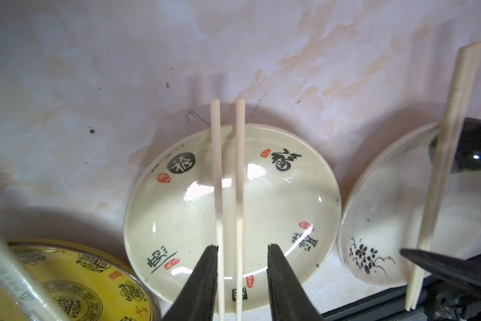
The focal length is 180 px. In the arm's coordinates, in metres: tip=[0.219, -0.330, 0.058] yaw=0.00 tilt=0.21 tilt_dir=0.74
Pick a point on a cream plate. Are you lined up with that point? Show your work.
Cream plate: at (274, 209)
Going straight down, the gripper lands at: (231, 206)
Offset right in the picture ≈ 0.034 m
Offset up in the picture ≈ -0.006 m
Picture right, in the arm's axes = (cos(yaw), sin(yaw)) = (cos(0.00), sin(0.00)) = (1.000, 0.000)
Picture up, in the arm's axes = (-sin(yaw), cos(yaw)) = (0.000, 1.000)
Move = offset right · picture right + offset up · picture up = 0.034 · (1.000, 0.000) + (-0.006) · (0.000, 1.000) = (0.034, -0.006) m
Target = tip + move = (0.219, -0.330) + (0.034, -0.006) = (0.253, -0.336) m
Distance to move = √(0.034² + (-0.006)²) = 0.035 m
Lined up (within 0.02 m)? 0.035 ≥ 0.02, so no
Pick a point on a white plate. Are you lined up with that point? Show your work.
White plate: at (377, 223)
Going straight down, the gripper lands at: (231, 206)
Offset right in the picture ≈ 0.135 m
Offset up in the picture ≈ -0.032 m
Picture right, in the arm's axes = (cos(yaw), sin(yaw)) = (cos(0.00), sin(0.00)) = (1.000, 0.000)
Picture up, in the arm's axes = (-sin(yaw), cos(yaw)) = (0.000, 1.000)
Move = offset right · picture right + offset up · picture up = 0.135 · (1.000, 0.000) + (-0.032) · (0.000, 1.000) = (0.135, -0.032) m
Target = tip + move = (0.219, -0.330) + (0.135, -0.032) = (0.354, -0.362) m
Distance to move = √(0.135² + (-0.032)²) = 0.139 m
Lined up (within 0.02 m)? 0.139 ≥ 0.02, so no
